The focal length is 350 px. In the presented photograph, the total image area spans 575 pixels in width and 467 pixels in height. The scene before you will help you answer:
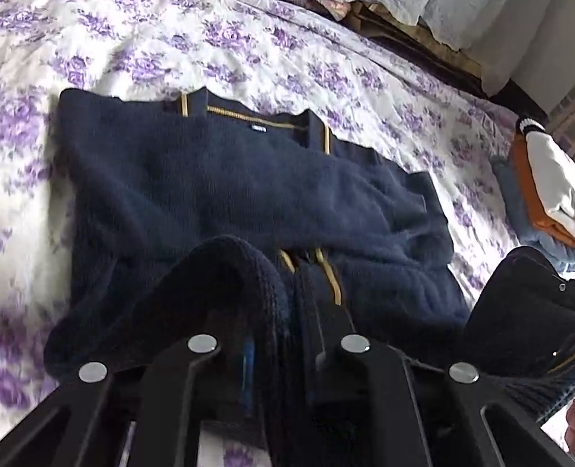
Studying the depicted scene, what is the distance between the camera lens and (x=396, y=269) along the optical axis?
10.65 inches

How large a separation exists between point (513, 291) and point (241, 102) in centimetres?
28.7

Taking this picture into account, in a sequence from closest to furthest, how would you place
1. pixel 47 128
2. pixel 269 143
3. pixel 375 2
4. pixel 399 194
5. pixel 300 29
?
pixel 47 128 < pixel 269 143 < pixel 399 194 < pixel 300 29 < pixel 375 2

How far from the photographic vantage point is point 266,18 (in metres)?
0.451

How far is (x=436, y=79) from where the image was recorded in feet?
2.166

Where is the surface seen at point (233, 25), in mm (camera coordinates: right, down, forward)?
(-74, -283, 417)

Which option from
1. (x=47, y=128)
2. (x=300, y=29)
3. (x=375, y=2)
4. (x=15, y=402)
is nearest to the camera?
(x=15, y=402)

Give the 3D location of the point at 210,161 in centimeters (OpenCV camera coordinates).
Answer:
(-5.7, -5.2, 24.8)

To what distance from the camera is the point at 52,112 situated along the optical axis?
0.659 feet

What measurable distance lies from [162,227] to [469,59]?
0.906 m

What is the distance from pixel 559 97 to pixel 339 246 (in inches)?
37.19

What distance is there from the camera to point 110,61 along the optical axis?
0.277m

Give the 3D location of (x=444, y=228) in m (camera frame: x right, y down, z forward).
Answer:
(0.159, -0.001, 0.332)

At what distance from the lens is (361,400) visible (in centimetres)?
7.2

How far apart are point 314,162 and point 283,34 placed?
0.278m

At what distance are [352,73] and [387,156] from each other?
170 mm

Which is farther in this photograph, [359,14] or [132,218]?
[359,14]

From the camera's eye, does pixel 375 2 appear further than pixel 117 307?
Yes

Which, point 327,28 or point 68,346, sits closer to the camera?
point 68,346

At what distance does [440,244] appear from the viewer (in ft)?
1.035

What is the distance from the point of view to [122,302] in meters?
0.163

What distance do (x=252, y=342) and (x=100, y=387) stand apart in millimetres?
41

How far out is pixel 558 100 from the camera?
715mm
